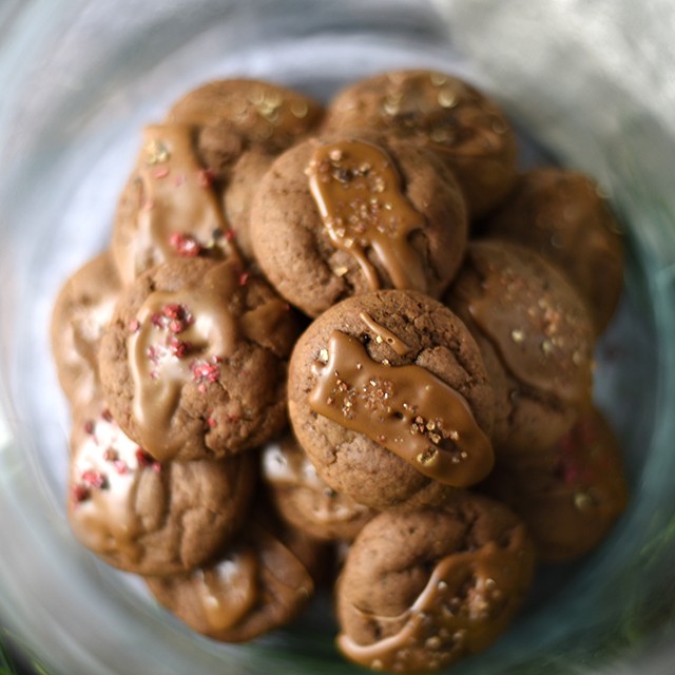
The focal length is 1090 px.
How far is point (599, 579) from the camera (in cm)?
35.0
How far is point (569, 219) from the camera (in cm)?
32.9
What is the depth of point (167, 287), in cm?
28.3
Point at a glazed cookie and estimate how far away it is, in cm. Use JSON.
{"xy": [391, 400], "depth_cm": 26.1}
